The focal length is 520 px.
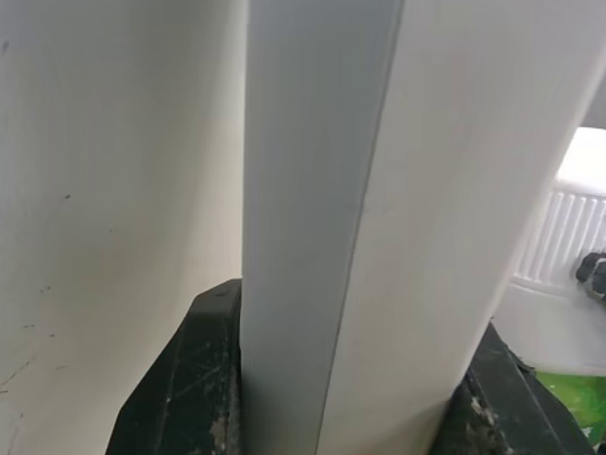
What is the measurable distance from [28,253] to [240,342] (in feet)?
0.167

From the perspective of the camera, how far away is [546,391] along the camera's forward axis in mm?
64

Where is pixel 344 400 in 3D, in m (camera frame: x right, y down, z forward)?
(0.005, 0.021, 0.061)

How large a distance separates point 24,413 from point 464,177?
10.8 centimetres

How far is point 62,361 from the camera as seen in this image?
0.376ft

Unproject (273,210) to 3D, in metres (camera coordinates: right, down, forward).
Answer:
(-0.003, -0.002, 0.054)

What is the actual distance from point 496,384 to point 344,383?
19 millimetres

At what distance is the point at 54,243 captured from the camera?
0.096m

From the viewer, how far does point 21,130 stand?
0.254 ft

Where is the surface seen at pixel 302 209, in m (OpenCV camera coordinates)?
(0.000, -0.002, 0.052)

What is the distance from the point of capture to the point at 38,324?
0.101m

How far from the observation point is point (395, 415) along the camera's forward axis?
2.52 inches

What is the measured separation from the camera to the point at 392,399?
0.062 meters

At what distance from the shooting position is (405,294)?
0.181ft

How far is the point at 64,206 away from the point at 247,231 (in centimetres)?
5.4

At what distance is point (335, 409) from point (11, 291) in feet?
0.209

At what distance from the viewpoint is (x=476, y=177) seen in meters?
0.052

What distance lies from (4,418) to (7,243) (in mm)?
45
